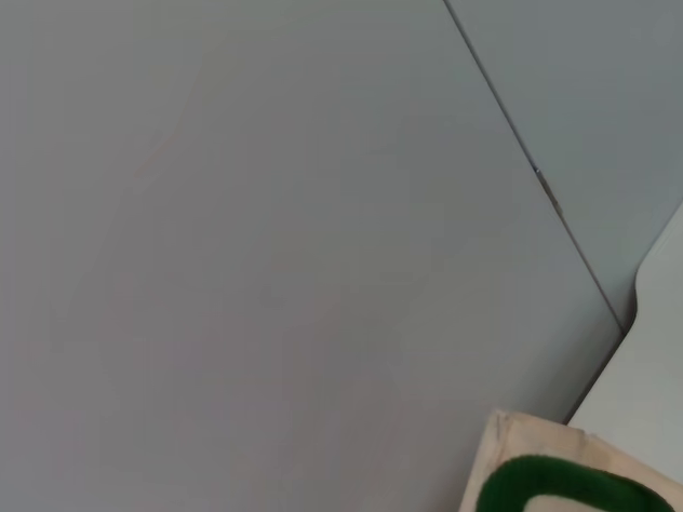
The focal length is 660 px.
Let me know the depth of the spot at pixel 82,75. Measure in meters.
Approx. 0.289 meters
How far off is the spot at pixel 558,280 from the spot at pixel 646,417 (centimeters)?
Approx. 11.2 centimeters
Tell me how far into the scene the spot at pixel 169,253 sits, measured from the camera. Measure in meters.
Approx. 0.329 meters
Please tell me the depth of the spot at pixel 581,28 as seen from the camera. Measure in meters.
Approx. 0.446 meters
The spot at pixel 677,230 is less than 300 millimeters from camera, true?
No
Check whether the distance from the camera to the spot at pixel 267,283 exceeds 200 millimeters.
Yes
